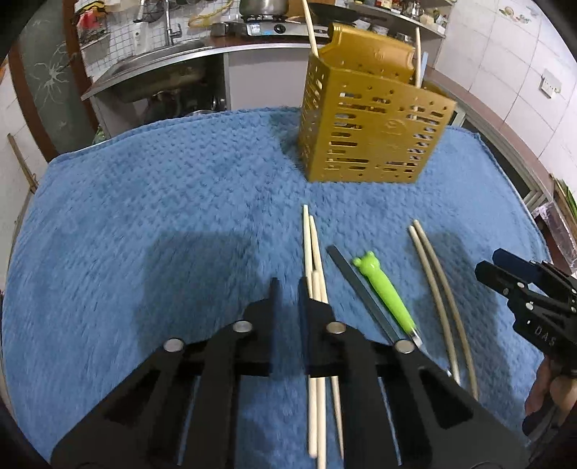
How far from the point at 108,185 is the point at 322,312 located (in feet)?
0.97

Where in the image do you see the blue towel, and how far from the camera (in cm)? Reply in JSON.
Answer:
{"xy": [162, 216], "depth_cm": 19.9}

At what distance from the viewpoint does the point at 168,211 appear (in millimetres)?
203

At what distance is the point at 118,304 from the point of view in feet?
0.47

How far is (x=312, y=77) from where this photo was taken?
0.18 metres

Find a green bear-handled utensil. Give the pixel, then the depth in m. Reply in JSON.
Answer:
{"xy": [386, 292], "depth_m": 0.169}

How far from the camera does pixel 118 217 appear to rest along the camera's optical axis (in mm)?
192

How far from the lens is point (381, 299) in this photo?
0.569 feet

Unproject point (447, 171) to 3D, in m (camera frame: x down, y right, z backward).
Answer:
(-0.097, 0.263, -0.291)

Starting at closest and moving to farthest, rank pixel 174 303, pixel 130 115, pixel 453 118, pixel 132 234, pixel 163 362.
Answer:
pixel 163 362, pixel 174 303, pixel 132 234, pixel 453 118, pixel 130 115

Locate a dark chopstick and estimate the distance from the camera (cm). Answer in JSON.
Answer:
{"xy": [356, 288], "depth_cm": 17.7}

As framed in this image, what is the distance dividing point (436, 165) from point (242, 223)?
315 mm

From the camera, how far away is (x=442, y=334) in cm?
15.6

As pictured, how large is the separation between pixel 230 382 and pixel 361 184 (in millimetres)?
240

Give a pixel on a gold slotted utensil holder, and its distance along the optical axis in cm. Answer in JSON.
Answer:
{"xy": [371, 130], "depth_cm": 19.0}

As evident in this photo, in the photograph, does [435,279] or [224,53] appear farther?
[224,53]

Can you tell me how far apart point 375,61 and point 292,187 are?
0.18m

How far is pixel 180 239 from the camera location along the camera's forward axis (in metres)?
0.19

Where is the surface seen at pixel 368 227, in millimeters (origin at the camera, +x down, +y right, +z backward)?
(-3, 80, -213)

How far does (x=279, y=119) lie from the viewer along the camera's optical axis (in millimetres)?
305

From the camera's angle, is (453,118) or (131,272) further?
(453,118)
